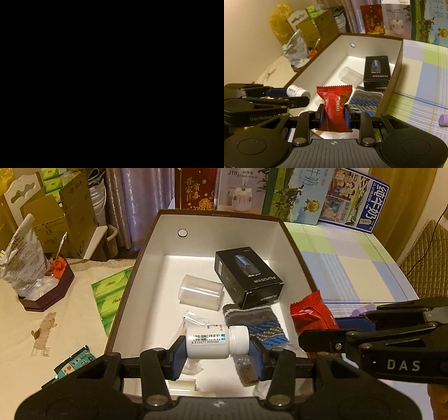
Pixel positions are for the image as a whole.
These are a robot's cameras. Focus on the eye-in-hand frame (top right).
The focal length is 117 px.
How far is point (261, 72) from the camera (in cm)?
132.8
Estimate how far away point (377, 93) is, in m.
0.308
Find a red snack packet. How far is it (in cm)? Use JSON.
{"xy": [334, 105], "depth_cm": 12.7}
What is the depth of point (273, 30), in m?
1.246
